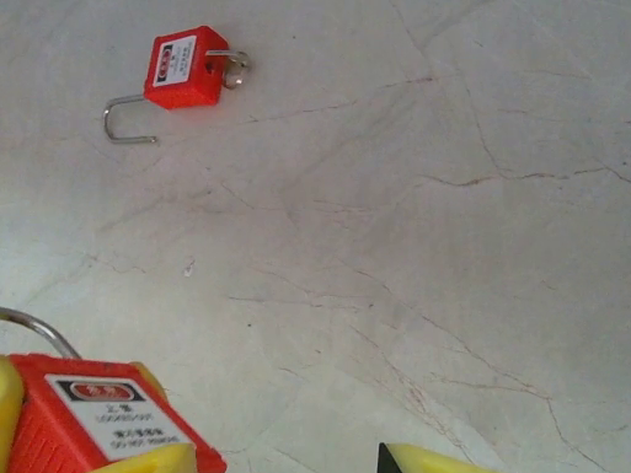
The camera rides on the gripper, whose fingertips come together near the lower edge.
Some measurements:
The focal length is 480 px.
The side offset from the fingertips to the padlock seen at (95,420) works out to 4.1 cm to the left.
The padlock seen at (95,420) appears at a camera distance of 10.3 cm.
